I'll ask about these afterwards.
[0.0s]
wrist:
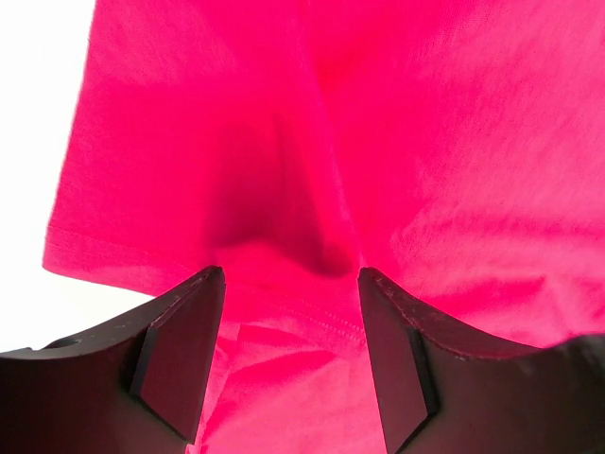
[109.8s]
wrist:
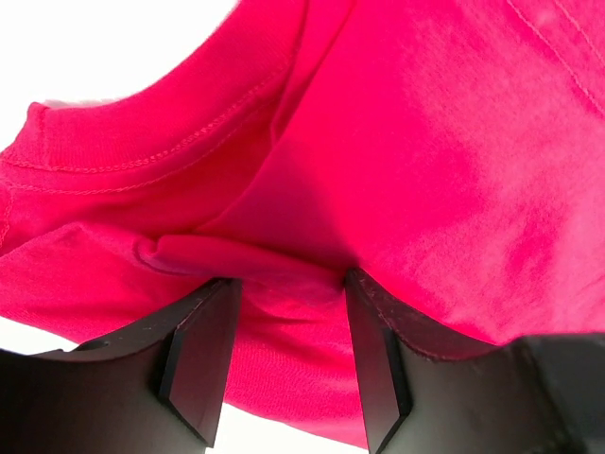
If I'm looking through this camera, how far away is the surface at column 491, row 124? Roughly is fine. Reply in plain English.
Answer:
The distance from the camera to the surface at column 491, row 124 is 5in.
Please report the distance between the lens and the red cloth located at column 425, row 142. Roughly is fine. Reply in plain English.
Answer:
Along the camera's viewing axis, the red cloth located at column 425, row 142 is 5in out.
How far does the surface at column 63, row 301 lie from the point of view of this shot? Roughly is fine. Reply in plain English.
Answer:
The image puts the surface at column 63, row 301 at a depth of 6in.
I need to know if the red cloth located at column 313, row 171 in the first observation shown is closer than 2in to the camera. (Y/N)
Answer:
N
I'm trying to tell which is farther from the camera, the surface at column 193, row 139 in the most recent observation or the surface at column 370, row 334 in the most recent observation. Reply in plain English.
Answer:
Between the surface at column 193, row 139 in the most recent observation and the surface at column 370, row 334 in the most recent observation, the more distant from the lens is the surface at column 193, row 139 in the most recent observation.
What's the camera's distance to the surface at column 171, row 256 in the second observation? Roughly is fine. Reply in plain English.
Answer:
The distance between the lens and the surface at column 171, row 256 in the second observation is 5in.
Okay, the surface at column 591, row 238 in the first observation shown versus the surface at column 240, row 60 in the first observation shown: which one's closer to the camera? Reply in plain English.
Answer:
For the surface at column 591, row 238 in the first observation shown versus the surface at column 240, row 60 in the first observation shown, closer to the camera is the surface at column 240, row 60 in the first observation shown.
